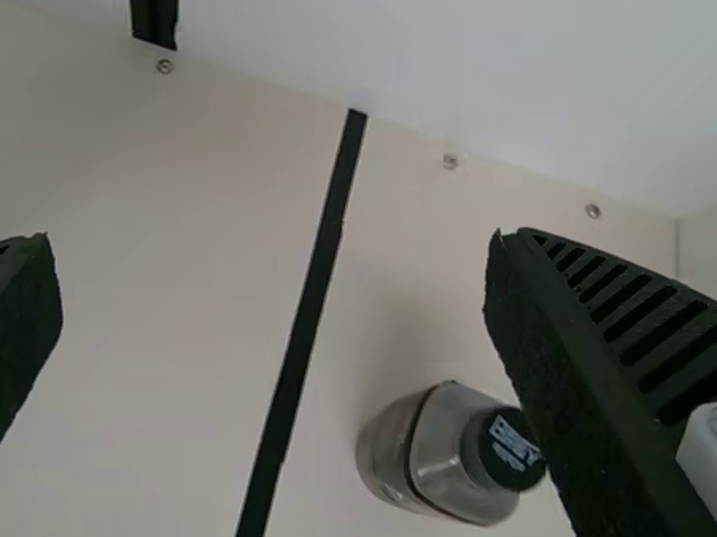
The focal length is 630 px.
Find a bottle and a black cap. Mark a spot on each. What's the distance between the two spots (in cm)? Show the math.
Bottle: at (452, 455), depth: about 31.1 cm
Black cap: at (509, 448), depth: about 29.3 cm
Gap in the image plane: about 2.5 cm
Depth gap = 31.1 - 29.3 = 1.8 cm
Total distance = sqrt(gap in the image plane^2 + depth gap^2) = sqrt(2.5^2 + 1.8^2) = 3.1 cm
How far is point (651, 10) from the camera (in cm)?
38.7
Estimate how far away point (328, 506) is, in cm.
41.9
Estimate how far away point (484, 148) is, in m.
0.55
